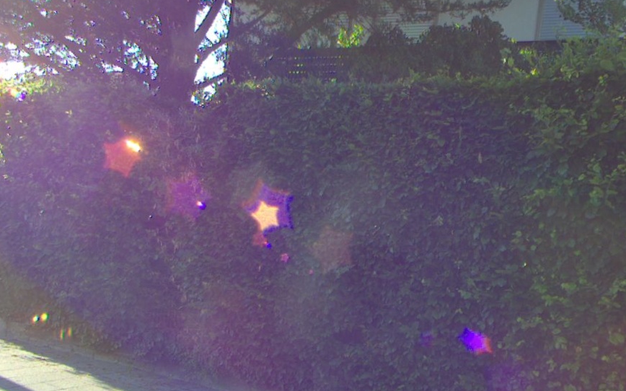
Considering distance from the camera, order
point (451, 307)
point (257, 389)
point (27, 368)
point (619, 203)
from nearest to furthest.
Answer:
1. point (619, 203)
2. point (451, 307)
3. point (257, 389)
4. point (27, 368)

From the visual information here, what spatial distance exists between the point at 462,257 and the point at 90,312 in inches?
169

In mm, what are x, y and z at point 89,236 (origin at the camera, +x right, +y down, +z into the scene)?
(-2352, 419, 7591)

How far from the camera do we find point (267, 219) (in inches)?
253

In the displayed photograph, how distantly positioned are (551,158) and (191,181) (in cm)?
351

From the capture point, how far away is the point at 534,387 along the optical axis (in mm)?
5163

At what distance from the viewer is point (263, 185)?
651 centimetres

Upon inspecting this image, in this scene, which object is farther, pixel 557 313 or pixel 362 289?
pixel 362 289

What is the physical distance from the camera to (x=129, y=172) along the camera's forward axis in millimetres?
7411

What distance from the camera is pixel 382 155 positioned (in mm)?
5957

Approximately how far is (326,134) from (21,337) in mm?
4624

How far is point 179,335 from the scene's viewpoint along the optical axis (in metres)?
7.28

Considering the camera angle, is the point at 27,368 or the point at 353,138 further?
the point at 27,368

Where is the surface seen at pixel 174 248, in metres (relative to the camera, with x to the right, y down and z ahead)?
(-1.39, 0.52, 7.20)

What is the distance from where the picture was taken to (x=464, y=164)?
18.2ft

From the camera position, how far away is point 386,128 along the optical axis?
5.98 metres

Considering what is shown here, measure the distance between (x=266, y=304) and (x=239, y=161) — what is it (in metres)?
1.28

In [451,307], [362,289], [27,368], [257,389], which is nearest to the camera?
[451,307]

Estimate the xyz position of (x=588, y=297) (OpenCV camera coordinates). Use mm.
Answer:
(1970, 692, 4964)

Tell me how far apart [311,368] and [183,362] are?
1.51 metres

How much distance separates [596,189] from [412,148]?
4.83 feet

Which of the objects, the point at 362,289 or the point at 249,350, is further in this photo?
the point at 249,350

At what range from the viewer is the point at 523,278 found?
5.27m
